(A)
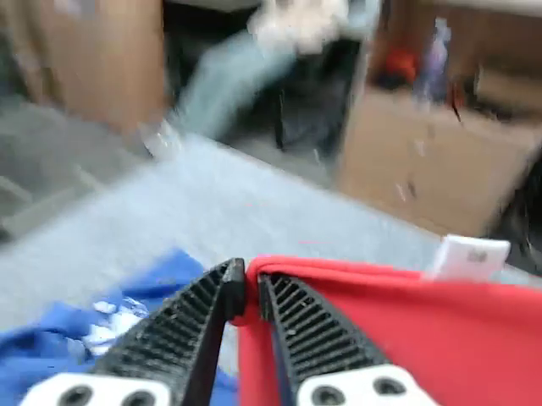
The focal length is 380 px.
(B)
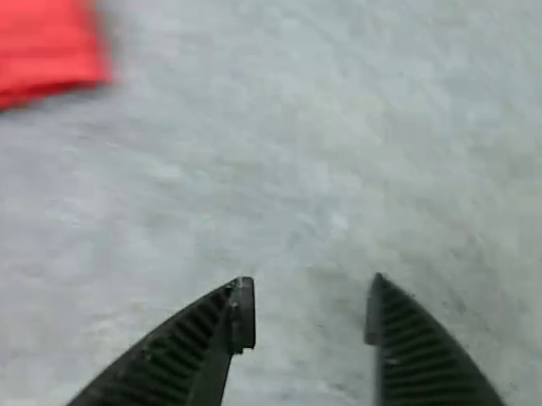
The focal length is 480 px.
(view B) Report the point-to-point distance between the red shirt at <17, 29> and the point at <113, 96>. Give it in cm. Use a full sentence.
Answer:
A straight line from the red shirt at <17, 29> to the point at <113, 96> would be 4.1 cm long.
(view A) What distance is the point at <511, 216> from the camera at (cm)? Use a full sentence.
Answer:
The range from the camera to the point at <511, 216> is 161.6 cm.
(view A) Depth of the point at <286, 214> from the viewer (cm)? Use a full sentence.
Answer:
The distance between the lens and the point at <286, 214> is 52.4 cm.
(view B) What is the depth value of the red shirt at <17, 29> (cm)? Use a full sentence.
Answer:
The red shirt at <17, 29> is at a depth of 17.9 cm.
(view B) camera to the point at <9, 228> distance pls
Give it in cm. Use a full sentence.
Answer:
The estimated depth of the point at <9, 228> from the camera is 18.5 cm.
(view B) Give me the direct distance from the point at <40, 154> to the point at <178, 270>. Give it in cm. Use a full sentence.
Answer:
The distance separating the point at <40, 154> and the point at <178, 270> is roughly 7.1 cm.
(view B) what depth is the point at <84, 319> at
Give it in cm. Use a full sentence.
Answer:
Relative to the camera, the point at <84, 319> sits at a depth of 18.3 cm.
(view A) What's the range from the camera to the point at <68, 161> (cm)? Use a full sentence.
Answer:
The point at <68, 161> sits 173.3 cm from the camera.
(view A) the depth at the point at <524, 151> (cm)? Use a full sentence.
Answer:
The distance between the lens and the point at <524, 151> is 107.4 cm.
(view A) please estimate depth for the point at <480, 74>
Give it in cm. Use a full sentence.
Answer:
The camera depth at the point at <480, 74> is 117.2 cm.
